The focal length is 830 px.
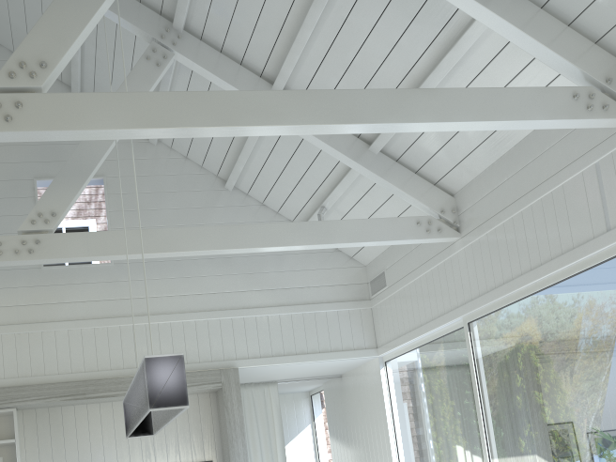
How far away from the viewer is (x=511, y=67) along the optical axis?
5960 millimetres

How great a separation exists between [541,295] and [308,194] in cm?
318

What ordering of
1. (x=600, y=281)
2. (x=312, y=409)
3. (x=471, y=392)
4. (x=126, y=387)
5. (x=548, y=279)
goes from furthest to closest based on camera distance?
(x=312, y=409)
(x=126, y=387)
(x=471, y=392)
(x=548, y=279)
(x=600, y=281)

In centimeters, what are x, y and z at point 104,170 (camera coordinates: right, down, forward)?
(-223, -66, 915)

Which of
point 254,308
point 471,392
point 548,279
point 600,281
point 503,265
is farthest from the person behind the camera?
point 254,308

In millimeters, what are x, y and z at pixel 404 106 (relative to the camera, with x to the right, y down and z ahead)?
(537, -689, 4923)

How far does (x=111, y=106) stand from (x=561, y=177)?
10.6 ft

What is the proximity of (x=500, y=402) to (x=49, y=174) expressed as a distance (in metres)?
5.27

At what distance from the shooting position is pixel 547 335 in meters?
6.25

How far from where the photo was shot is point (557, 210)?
6097mm

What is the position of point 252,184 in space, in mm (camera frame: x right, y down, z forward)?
(-618, -500, 9263)

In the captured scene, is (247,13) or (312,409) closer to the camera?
(247,13)

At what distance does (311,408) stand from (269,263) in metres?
3.58

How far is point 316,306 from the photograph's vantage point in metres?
9.32

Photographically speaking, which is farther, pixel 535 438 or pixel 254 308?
pixel 254 308

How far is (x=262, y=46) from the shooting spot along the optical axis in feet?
23.2

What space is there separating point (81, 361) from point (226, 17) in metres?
3.78

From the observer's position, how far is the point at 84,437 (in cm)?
852

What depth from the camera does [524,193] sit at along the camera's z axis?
6492 millimetres

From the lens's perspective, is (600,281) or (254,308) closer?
(600,281)

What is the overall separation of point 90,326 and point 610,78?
554 centimetres

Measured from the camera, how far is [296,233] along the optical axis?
7034 mm

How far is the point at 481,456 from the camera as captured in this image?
23.9 feet
